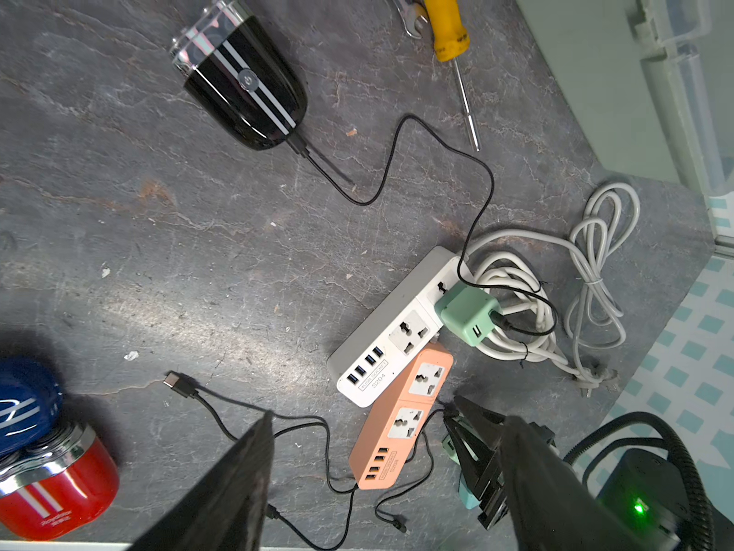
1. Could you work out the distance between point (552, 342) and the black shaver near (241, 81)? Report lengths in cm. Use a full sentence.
Taking depth into account, point (552, 342) and the black shaver near (241, 81) are 40.8 centimetres apart.
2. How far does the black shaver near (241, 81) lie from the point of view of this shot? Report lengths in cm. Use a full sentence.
Looking through the camera, the black shaver near (241, 81) is about 17.6 centimetres away.
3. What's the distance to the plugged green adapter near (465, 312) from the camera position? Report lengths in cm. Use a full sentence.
Looking through the camera, the plugged green adapter near (465, 312) is about 25.7 centimetres away.
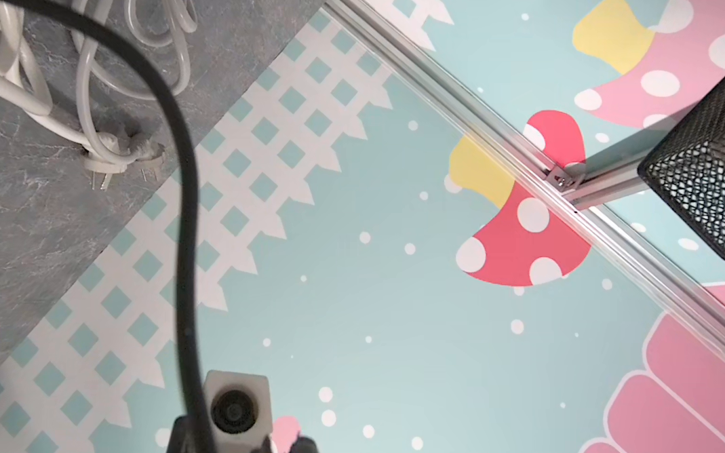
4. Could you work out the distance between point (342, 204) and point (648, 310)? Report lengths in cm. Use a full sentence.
Taking depth into account, point (342, 204) and point (648, 310) are 44.9 centimetres apart.
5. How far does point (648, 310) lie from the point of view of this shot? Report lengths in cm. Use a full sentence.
Looking through the camera, point (648, 310) is about 72.5 centimetres away.
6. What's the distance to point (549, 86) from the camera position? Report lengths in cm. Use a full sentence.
Looking through the camera, point (549, 86) is about 60.3 centimetres away.
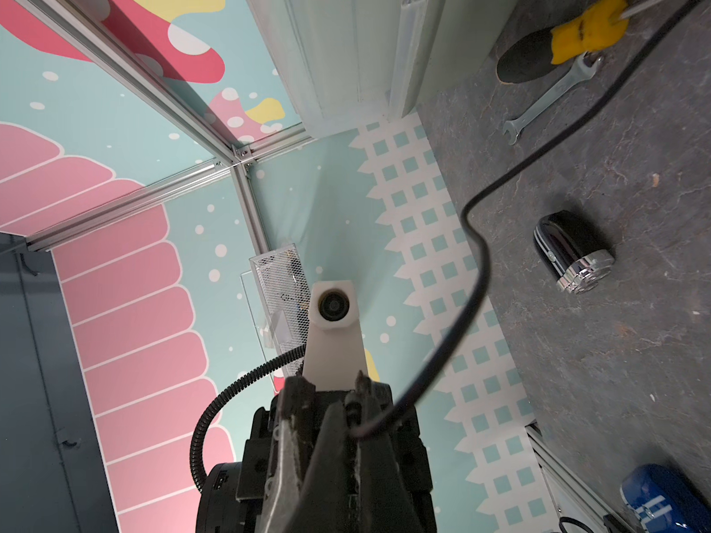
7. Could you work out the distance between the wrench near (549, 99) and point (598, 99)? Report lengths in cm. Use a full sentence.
Taking depth into account, the wrench near (549, 99) and point (598, 99) are 4.6 centimetres apart.
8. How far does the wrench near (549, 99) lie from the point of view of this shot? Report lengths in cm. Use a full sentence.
Looking through the camera, the wrench near (549, 99) is about 26.3 centimetres away.
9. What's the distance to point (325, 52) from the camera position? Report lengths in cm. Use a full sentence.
Looking through the camera, point (325, 52) is about 23.9 centimetres away.
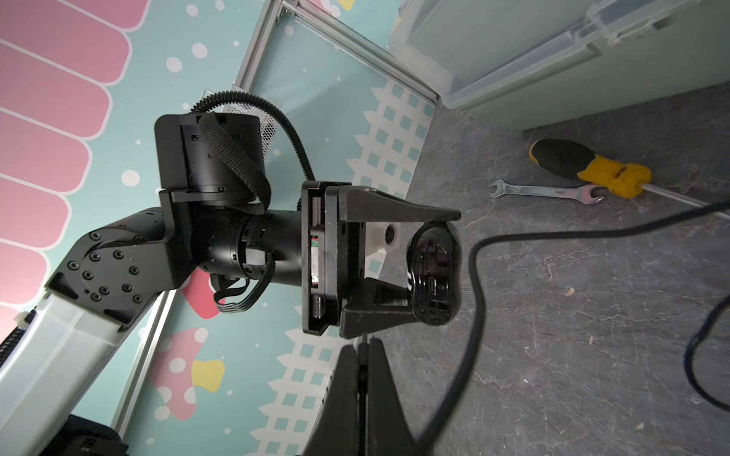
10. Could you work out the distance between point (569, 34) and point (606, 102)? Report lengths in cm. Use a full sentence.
Taking depth into account, point (569, 34) and point (606, 102) are 10.6 centimetres apart.
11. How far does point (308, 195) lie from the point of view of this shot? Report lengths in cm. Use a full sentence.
Looking through the camera, point (308, 195) is about 17.3 centimetres away.
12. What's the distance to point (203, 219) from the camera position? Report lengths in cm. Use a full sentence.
Looking through the camera, point (203, 219) is about 20.9 centimetres away.
